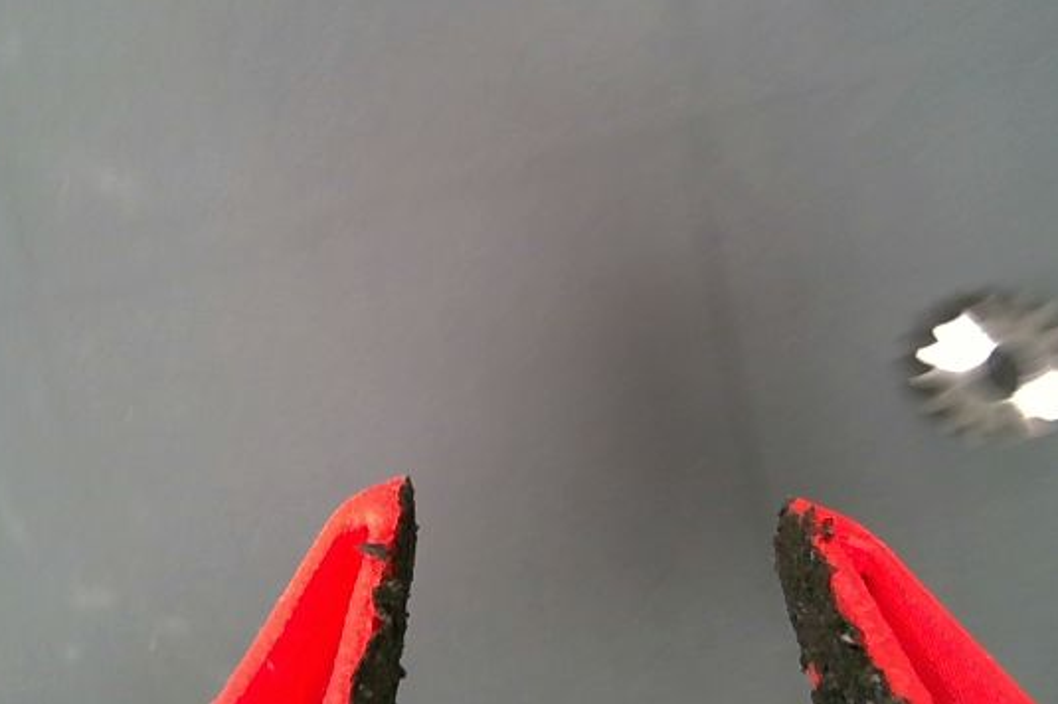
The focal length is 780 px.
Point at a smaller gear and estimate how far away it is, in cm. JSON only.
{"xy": [1007, 374], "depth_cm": 24.6}
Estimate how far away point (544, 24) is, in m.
0.259
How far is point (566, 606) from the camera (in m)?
0.288
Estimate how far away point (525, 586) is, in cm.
29.0
